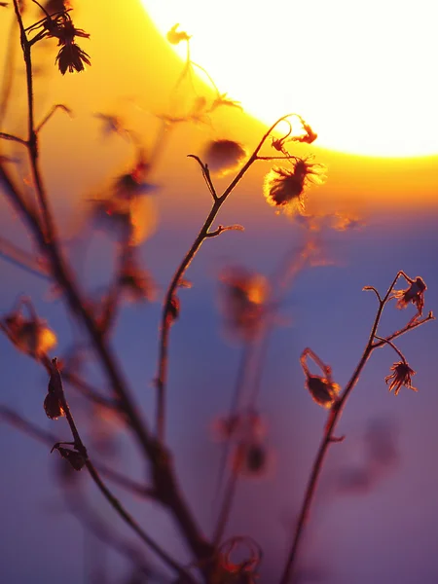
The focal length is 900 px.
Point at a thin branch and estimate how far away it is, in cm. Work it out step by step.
Location: (176, 280)
Endpoints: (156, 432), (287, 114)
Apparent size = √((287 − 156)² + (432 − 114)²) = 344 px
Physical size ≈ 7.3 cm
Distance from the camera = focal length × physical size / apparent size = 900 × 7.3 / 344 = 19.1 cm
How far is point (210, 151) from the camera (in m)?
0.214
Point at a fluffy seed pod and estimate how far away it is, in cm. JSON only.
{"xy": [322, 390], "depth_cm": 20.4}
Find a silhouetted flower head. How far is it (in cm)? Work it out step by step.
Location: (243, 301)
Endpoints: (240, 268), (247, 339)
Apparent size = √((247 − 240)² + (339 − 268)²) = 71 px
Physical size ≈ 1.9 cm
Distance from the camera = focal length × physical size / apparent size = 900 × 1.9 / 71 = 24.1 cm
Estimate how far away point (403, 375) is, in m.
0.206
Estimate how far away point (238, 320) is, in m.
0.232
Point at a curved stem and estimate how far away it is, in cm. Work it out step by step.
Location: (93, 331)
Endpoints: (16, 0), (199, 557)
Apparent size = √((199 − 16)² + (557 − 0)²) = 586 px
Physical size ≈ 12.4 cm
Distance from the camera = focal length × physical size / apparent size = 900 × 12.4 / 586 = 19.0 cm
